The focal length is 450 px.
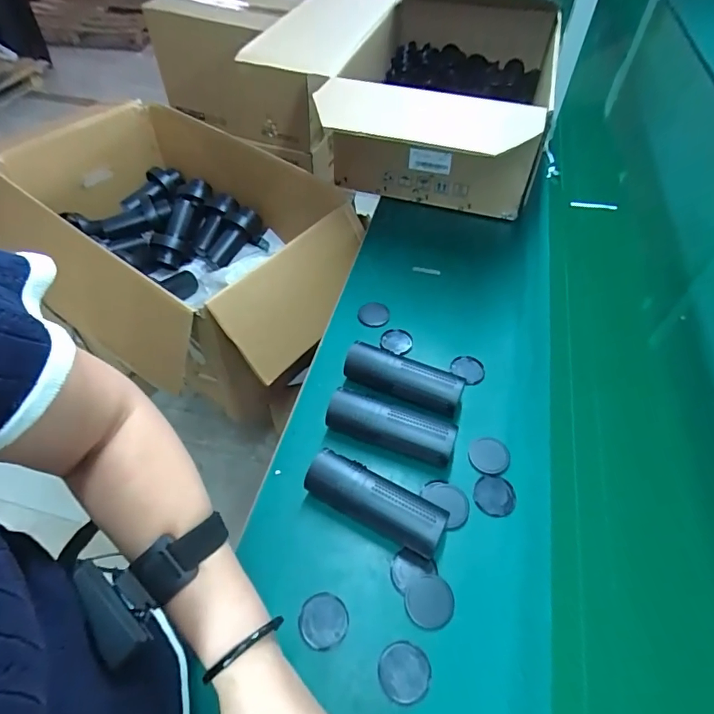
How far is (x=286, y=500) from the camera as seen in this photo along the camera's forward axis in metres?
0.55

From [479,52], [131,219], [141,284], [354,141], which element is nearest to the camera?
[141,284]

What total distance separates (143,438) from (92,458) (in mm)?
33

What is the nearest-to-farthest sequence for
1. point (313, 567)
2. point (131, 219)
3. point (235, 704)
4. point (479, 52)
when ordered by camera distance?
point (235, 704) → point (313, 567) → point (131, 219) → point (479, 52)

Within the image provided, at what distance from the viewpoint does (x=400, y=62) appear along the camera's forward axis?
1241 millimetres

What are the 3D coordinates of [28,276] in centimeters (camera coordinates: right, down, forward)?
(-17.3, -4.2, 23.9)

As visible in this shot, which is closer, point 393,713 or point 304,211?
point 393,713

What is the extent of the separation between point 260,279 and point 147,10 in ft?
5.38

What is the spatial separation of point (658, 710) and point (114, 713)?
0.57m

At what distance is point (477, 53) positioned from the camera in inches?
48.09

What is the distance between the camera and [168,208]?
1088 millimetres

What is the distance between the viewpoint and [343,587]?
492 mm

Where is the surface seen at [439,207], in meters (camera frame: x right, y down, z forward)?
(0.174, -0.316, 0.960)

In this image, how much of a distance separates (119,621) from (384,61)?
1309 mm

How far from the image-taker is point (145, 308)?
0.73 m

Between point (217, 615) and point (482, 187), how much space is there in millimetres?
871

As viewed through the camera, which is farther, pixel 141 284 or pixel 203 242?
pixel 203 242

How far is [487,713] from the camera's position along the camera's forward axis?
424mm

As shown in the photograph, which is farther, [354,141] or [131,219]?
[131,219]

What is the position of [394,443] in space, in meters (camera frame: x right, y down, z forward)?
(0.048, 0.110, 0.580)

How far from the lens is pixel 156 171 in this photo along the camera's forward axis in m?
1.16

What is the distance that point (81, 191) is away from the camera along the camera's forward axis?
3.630 ft

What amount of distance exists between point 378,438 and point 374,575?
0.16m
